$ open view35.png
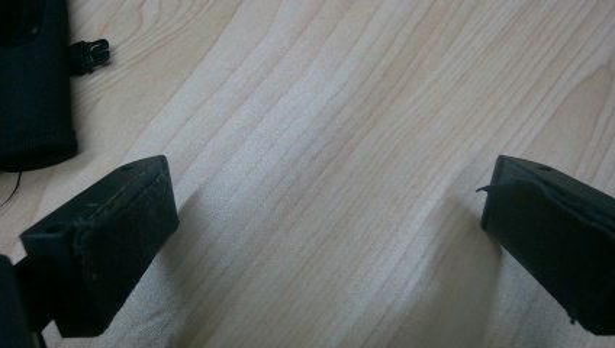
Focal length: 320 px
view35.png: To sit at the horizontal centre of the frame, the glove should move right.
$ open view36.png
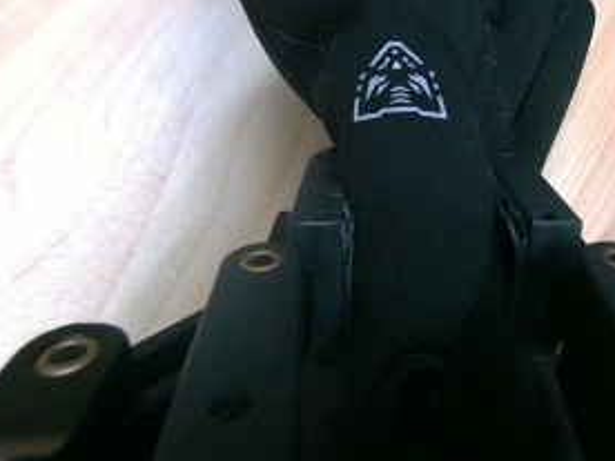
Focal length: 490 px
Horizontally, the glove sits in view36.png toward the right.
